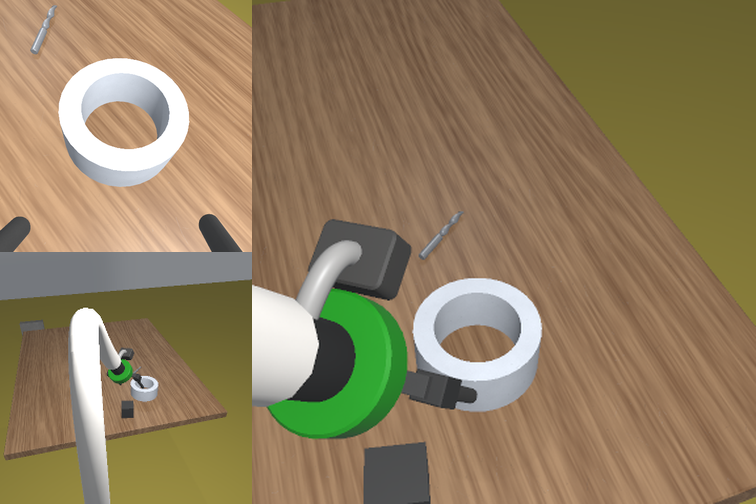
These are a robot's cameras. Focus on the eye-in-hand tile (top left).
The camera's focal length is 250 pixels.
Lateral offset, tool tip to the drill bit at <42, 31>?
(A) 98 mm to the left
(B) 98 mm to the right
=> (A) 98 mm to the left
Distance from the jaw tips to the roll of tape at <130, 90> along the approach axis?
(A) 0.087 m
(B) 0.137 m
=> (B) 0.137 m
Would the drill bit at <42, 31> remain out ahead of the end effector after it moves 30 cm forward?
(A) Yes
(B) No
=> (B) No
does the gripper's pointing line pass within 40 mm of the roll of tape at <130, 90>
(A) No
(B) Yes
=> (A) No
